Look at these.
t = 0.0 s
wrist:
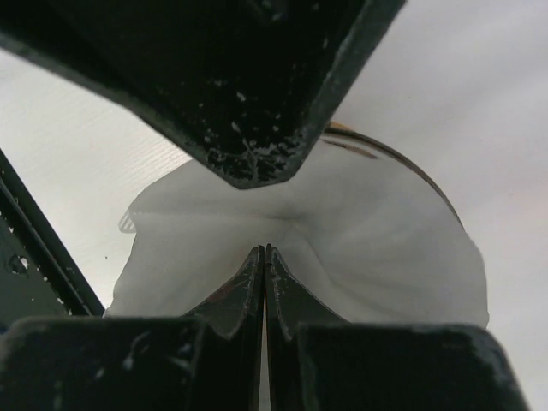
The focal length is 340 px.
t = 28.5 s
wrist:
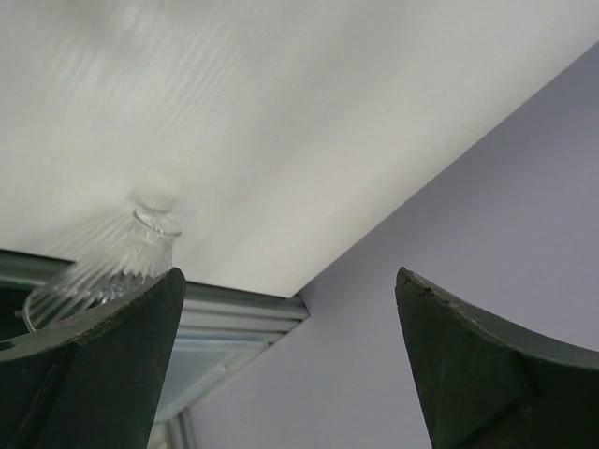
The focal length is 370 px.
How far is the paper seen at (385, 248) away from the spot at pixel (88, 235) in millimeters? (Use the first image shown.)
242
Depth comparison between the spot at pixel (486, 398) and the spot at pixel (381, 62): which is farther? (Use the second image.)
spot at pixel (381, 62)
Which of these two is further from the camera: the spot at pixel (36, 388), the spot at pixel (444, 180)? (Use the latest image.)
spot at pixel (444, 180)
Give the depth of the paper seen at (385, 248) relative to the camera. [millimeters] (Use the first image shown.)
269
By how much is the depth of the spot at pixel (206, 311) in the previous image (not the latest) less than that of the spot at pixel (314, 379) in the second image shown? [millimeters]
376
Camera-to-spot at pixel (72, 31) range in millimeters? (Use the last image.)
155
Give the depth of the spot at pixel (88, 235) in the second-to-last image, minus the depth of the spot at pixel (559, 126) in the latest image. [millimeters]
-66
